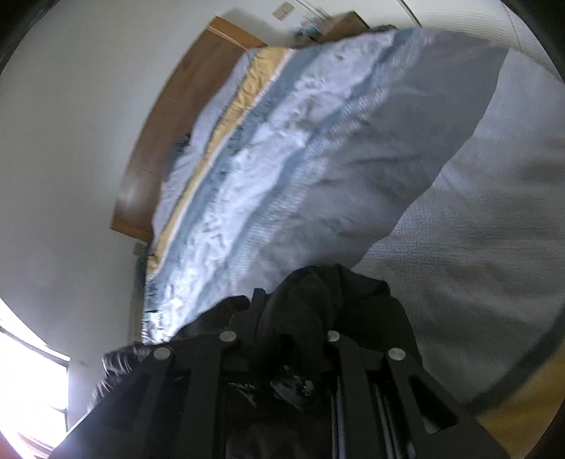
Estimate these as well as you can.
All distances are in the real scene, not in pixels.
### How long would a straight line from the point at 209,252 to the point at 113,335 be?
I get 1593 mm.

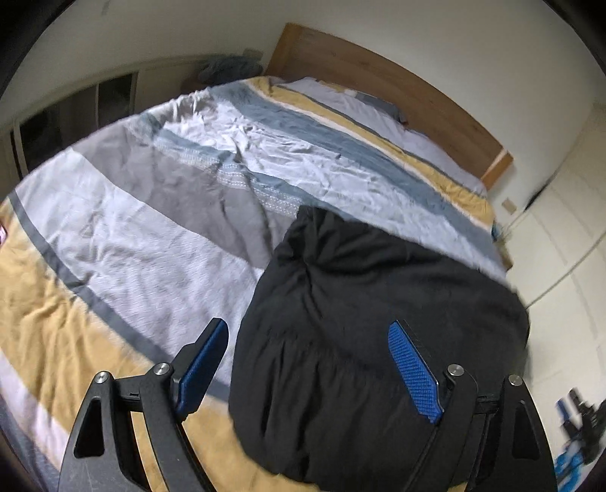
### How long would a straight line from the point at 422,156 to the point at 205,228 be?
I get 1242 mm.

